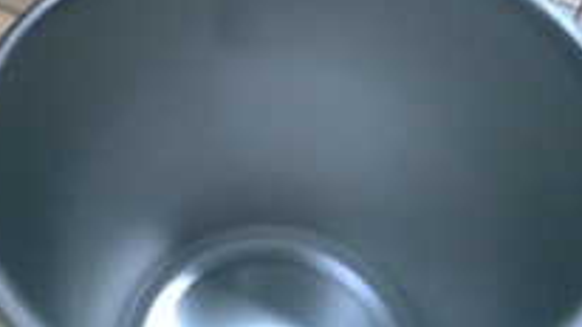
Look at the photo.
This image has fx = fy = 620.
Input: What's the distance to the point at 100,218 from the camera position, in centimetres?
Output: roughly 11.0 cm
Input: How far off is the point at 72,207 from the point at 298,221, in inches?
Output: roughly 2.3 in
